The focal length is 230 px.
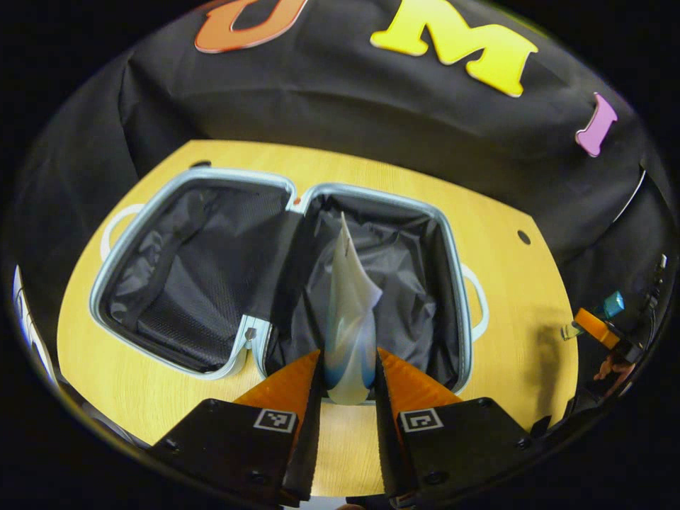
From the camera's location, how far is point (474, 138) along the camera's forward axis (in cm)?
38.5

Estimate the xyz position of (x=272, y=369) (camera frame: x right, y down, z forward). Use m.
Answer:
(-0.062, 0.116, 0.171)

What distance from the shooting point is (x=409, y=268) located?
30.6 cm

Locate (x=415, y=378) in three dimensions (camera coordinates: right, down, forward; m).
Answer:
(0.038, 0.073, 0.095)

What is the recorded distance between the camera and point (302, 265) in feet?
0.89

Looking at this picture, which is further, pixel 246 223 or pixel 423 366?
pixel 246 223

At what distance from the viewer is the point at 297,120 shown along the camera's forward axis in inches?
16.41

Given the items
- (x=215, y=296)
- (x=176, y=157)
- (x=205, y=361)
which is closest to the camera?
(x=205, y=361)

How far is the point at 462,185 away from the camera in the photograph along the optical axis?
1.715ft

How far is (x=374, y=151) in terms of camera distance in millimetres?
482

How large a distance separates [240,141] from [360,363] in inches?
23.93

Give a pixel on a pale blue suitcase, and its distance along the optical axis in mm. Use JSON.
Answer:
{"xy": [202, 176], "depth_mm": 295}

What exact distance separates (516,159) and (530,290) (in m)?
0.38

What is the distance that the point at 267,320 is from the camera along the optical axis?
18.4 cm

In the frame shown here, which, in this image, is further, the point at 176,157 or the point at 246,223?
the point at 176,157

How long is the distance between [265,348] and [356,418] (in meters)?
0.14

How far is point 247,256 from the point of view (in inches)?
9.51

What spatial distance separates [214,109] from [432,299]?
645 millimetres
